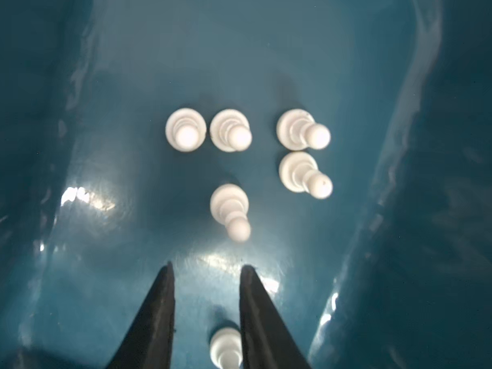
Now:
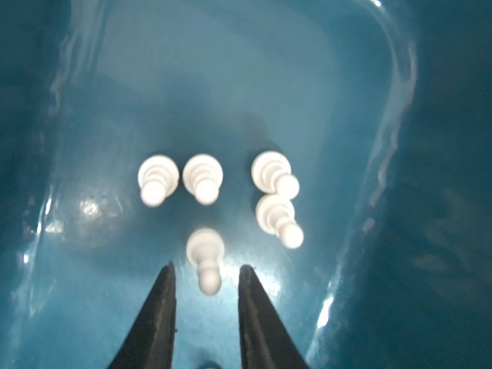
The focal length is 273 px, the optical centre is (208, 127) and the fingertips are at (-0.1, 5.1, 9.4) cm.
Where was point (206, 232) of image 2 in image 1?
[231, 187]
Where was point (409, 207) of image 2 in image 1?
[426, 177]
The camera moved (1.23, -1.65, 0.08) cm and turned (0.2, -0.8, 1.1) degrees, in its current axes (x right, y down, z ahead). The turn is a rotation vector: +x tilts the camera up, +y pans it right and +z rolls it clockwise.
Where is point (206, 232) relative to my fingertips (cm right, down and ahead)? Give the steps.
Match in image 1: (231, 187)
Lens distortion: small
Without the rotation = (231, 187) rotated by (-0.2, 0.8, -1.1) degrees = (236, 188)
Shift in y = 188 - 232 = -44 px
Pixels from centre = 188 - 127 = 61 px
Depth = (focal length · move down - pixels from centre · move ahead) / shift = (273 · (-1.65) - 61 · 0.08) / (-44) = (-450.45 - 4.88) / (-44) = -455.33 / (-44) = 10.3 cm
Right of the camera ≈ -0.1 cm
Down from the camera ≈ 3.7 cm
From the fingertips = (right, down, depth) - fingertips = (-0.1, 3.7, 10.3) - (-0.1, 5.1, 9.4) = (0.0, -1.4, 0.9) cm
Would closing now pinch that exact spot? maybe
